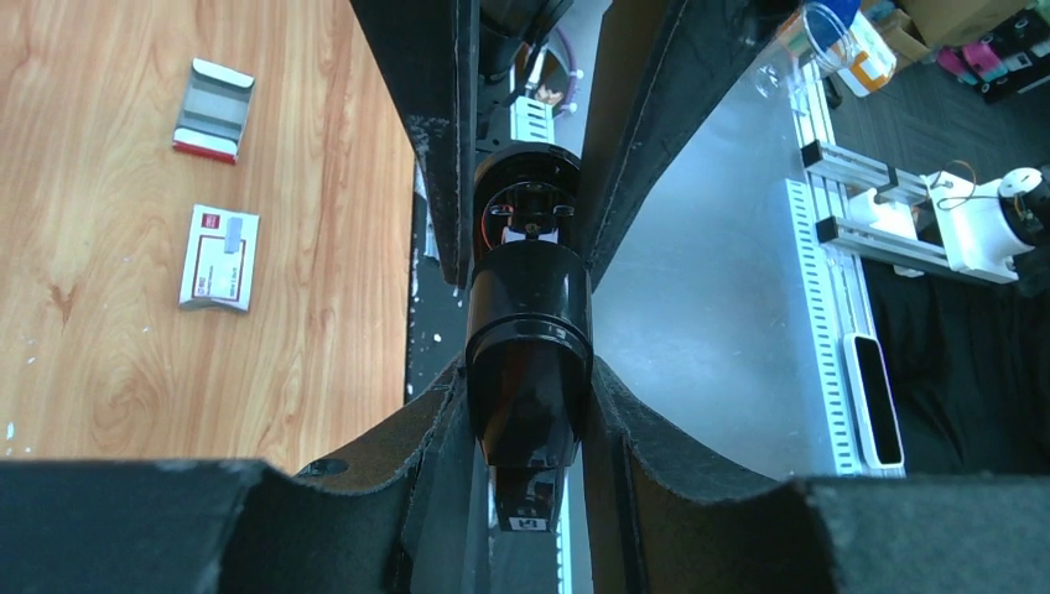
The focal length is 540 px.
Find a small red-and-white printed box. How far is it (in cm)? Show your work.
Pixel: (224, 229)
Edges: (213, 306), (227, 210)
Apparent size = sqrt((227 - 213)**2 + (306 - 210)**2) = 97 px
Physical size ~ 6.5 cm
Distance = focal length * physical size / apparent size = 540 * 6.5 / 97 = 36.2 cm
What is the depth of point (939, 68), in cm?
304.9
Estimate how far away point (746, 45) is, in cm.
8.3
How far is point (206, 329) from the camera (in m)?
0.339
